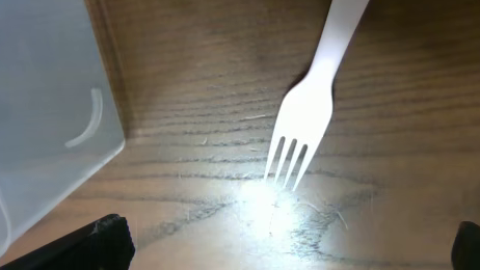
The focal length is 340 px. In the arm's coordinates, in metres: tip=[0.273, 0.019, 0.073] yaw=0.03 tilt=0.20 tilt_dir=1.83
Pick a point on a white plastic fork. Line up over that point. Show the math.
White plastic fork: pixel (307, 105)
Going straight down, the gripper lands at: (295, 151)
Error right in the image ~ 0.006 m
Error up in the image ~ 0.026 m
Image right, in the arm's axes = (cos(yaw), sin(yaw)) = (cos(0.03), sin(0.03)) = (1.000, 0.030)
Image up, in the arm's axes = (-sin(yaw), cos(yaw)) = (-0.030, 1.000)
Move = error right * image right + error up * image up = 0.006 * (1.000, 0.030) + 0.026 * (-0.030, 1.000) = (0.005, 0.026) m
New position = tip + move = (0.273, 0.019) + (0.005, 0.026) = (0.278, 0.045) m
Distance to move = sqrt(0.005**2 + 0.026**2) = 0.026 m
Lined up before the move (within 0.02 m)? 0.026 >= 0.02, so no
